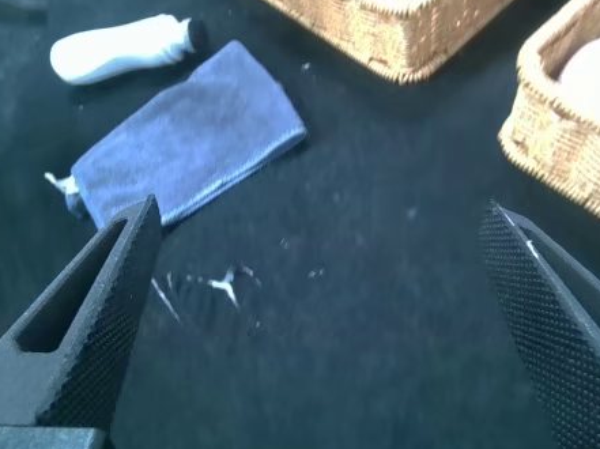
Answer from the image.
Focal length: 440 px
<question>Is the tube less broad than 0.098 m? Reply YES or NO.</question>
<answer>YES</answer>
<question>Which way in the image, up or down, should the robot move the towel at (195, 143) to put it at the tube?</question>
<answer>up</answer>
